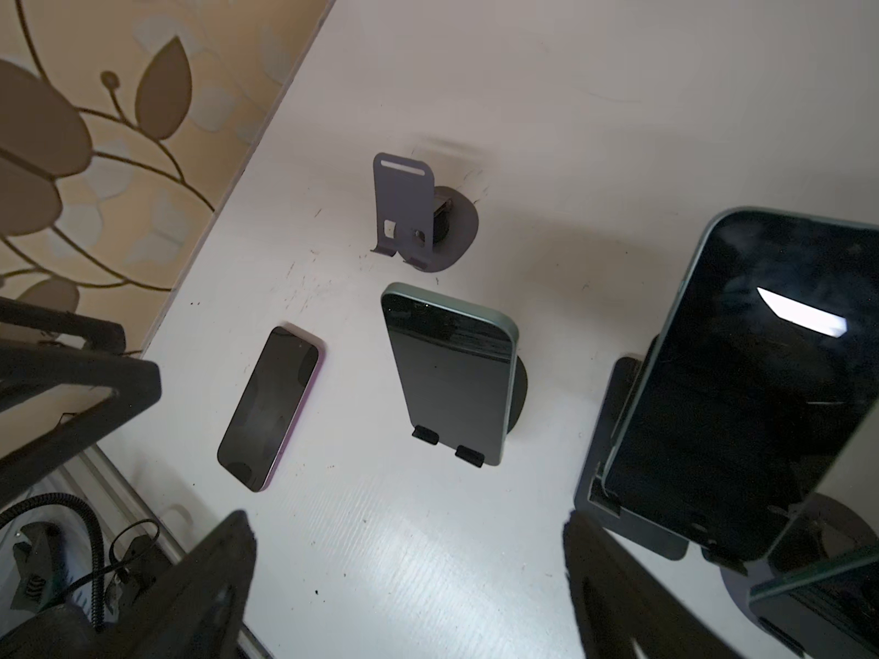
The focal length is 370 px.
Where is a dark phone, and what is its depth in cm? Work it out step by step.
Pixel: (789, 337)
Edges: (695, 541), (842, 222)
Apparent size = √((842 - 695)² + (541 - 222)²) = 351 px
True size ≈ 14.6 cm
Distance = focal length × true size / apparent size = 370 × 14.6 / 351 = 15.4 cm
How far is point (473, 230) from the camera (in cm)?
35.5
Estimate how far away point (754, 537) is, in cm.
17.1
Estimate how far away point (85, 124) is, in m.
0.398
